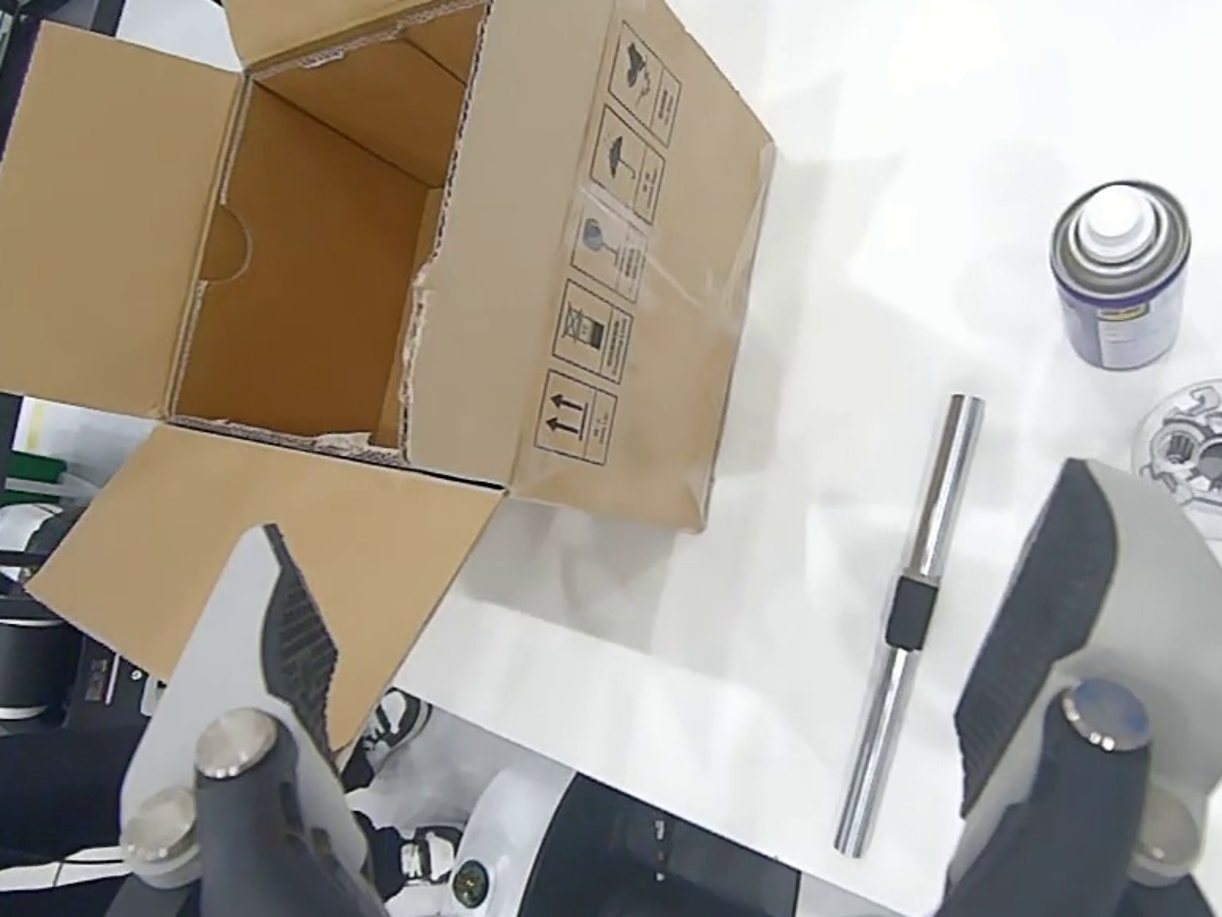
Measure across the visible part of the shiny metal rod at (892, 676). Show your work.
Real size ≈ 22.1 cm
Endpoints: (847, 853), (966, 395)
Apparent size = sqrt((966 - 847)^2 + (853 - 395)^2) = 473 px
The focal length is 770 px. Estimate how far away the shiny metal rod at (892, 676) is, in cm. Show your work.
Distance from the camera = focal length * real size / apparent size = 770 * 22.1 / 473 = 36.0 cm
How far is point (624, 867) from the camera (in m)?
0.794
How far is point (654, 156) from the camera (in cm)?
33.9
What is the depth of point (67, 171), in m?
0.449
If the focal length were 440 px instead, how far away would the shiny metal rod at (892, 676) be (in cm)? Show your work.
Distance from the camera = focal length * real size / apparent size = 440 * 22.1 / 473 = 20.6 cm
